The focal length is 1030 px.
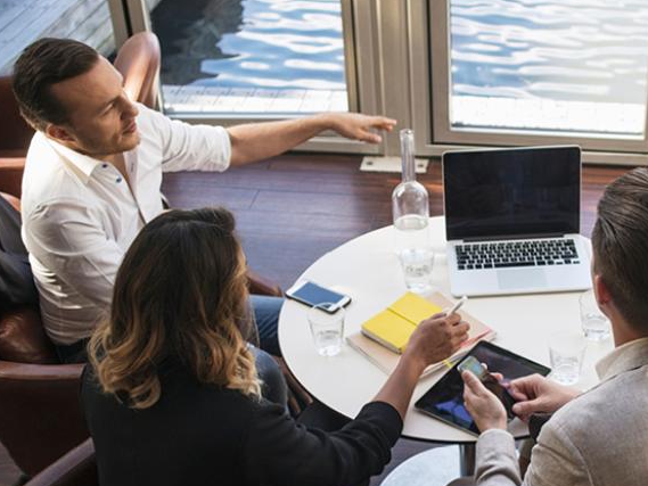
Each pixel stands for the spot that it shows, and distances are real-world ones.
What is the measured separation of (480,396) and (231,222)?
603 millimetres

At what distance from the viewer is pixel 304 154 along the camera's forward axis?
4.79 meters

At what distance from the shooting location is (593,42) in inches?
172

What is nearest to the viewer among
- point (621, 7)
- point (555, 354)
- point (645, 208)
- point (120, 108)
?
point (645, 208)

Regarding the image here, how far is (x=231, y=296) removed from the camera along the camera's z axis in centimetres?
178

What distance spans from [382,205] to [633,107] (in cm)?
120

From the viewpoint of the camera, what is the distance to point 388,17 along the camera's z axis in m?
4.33

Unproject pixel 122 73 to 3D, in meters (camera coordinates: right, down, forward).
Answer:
(-0.69, -0.58, 3.65)

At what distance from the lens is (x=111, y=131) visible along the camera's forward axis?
2620 millimetres

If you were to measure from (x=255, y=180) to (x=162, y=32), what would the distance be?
84 centimetres

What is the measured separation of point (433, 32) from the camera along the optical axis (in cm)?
434

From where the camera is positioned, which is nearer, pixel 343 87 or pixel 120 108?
pixel 120 108

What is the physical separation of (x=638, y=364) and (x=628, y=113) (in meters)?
3.13

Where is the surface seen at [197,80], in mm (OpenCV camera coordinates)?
(-586, -757, 4948)

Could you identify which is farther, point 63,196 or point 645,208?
point 63,196

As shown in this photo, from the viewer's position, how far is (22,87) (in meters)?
2.56

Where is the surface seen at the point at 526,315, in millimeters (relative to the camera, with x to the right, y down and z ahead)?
(474, 170, 2377)

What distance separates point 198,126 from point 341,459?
1.46 meters

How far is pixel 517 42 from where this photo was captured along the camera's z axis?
14.6 ft

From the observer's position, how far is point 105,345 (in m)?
1.81

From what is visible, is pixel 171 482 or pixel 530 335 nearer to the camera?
pixel 171 482

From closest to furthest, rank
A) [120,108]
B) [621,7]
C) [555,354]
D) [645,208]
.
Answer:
1. [645,208]
2. [555,354]
3. [120,108]
4. [621,7]

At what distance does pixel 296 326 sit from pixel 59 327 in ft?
2.01
